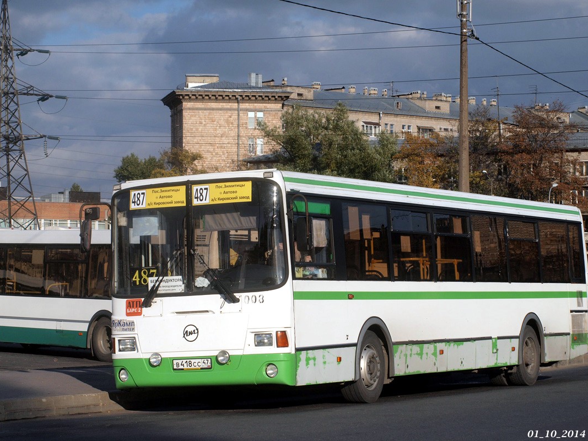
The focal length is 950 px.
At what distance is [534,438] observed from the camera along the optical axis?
9461 mm

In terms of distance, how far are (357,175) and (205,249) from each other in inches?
2116

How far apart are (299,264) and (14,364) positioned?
11.4 metres

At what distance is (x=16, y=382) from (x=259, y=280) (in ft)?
16.5

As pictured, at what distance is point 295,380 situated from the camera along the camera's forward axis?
1123 centimetres

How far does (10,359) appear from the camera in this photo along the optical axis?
883 inches

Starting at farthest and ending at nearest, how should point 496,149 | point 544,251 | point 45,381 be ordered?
point 496,149
point 544,251
point 45,381

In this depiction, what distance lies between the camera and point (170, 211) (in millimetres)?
11956

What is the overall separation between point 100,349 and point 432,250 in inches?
394

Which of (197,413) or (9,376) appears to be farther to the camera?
(9,376)

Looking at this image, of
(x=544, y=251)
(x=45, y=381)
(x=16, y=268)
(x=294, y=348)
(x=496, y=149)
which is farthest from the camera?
(x=496, y=149)

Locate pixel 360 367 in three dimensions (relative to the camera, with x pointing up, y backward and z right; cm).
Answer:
(-195, -1263, 89)

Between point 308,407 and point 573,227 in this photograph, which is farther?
point 573,227

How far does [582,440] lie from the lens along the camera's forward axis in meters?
9.43

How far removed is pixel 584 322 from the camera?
61.1 ft

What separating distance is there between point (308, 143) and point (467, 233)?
52.5 metres

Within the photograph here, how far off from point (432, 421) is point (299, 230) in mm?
2668

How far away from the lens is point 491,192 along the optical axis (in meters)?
76.1

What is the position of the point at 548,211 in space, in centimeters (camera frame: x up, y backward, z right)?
(17, -1805, 484)

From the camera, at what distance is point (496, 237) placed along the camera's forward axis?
16180 mm

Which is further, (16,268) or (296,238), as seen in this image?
(16,268)

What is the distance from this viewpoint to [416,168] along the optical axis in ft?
259

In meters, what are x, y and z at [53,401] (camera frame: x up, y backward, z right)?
(-2.32, -12.23, -3.08)
